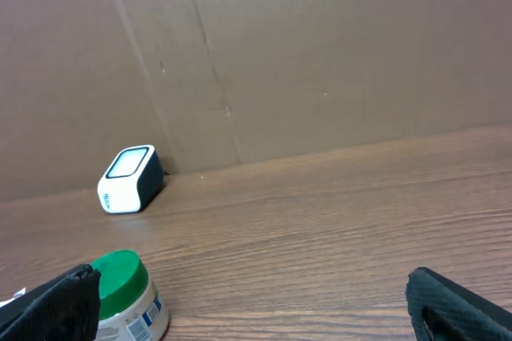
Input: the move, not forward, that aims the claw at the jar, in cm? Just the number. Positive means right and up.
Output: -11.5, -16.4
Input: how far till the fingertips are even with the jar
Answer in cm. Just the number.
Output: 12.3
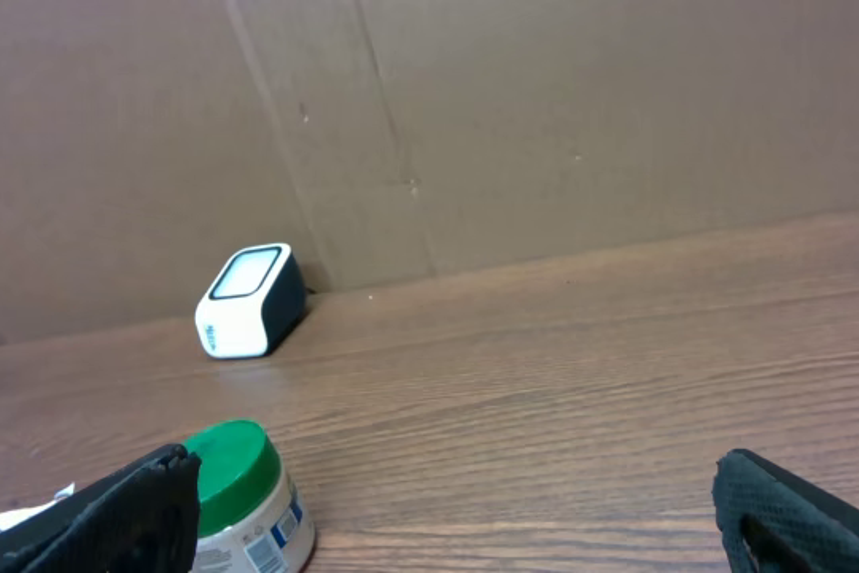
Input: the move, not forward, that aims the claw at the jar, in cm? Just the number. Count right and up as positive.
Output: -11.5, -16.5
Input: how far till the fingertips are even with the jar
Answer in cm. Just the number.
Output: 12.4
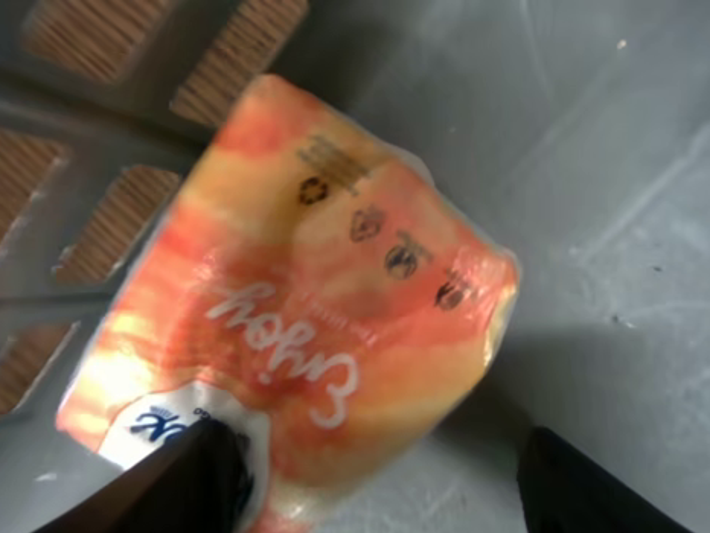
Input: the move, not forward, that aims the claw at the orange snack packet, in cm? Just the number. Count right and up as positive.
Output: -1.0, +3.0
